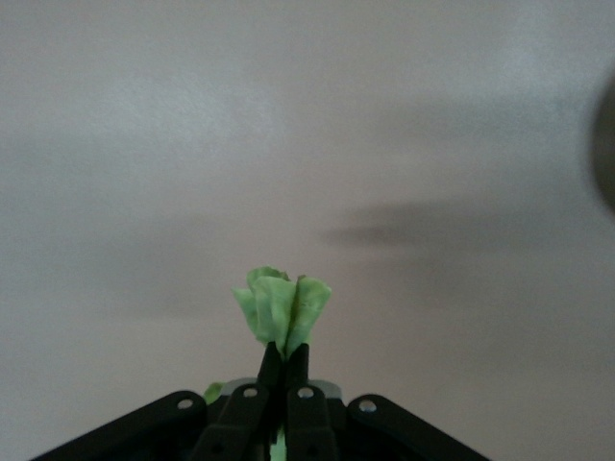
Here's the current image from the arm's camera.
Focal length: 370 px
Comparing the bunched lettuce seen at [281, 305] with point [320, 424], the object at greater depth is the bunched lettuce seen at [281, 305].
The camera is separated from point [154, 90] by 32 cm.
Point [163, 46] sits 31 cm from the camera.
